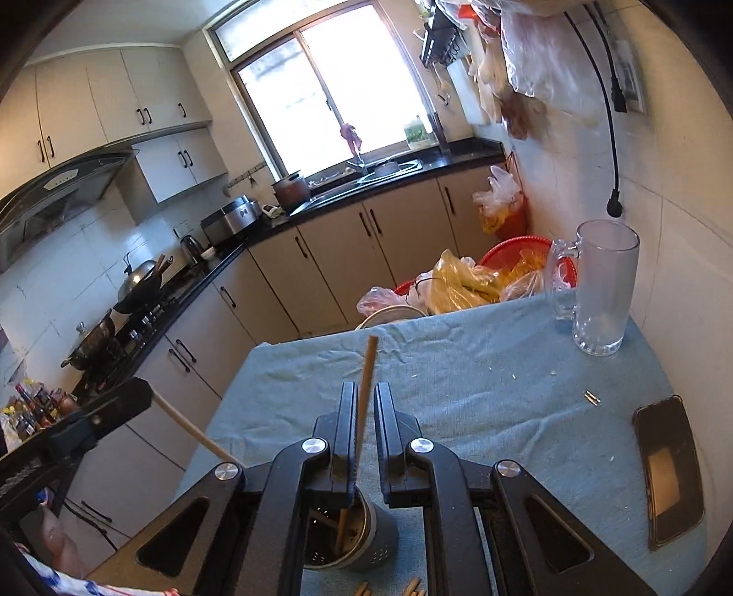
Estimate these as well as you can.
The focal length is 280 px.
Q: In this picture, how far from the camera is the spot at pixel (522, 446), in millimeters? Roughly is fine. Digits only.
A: 231
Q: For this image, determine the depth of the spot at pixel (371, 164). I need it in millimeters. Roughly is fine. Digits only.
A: 1588
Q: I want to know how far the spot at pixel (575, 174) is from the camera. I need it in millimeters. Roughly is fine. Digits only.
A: 464
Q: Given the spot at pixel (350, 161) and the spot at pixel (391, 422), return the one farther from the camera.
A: spot at pixel (350, 161)
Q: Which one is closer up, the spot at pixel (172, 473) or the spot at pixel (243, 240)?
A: spot at pixel (172, 473)
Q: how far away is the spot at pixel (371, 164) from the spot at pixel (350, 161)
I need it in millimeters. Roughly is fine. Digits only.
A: 156
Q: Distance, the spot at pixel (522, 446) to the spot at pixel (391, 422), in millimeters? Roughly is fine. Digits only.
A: 230
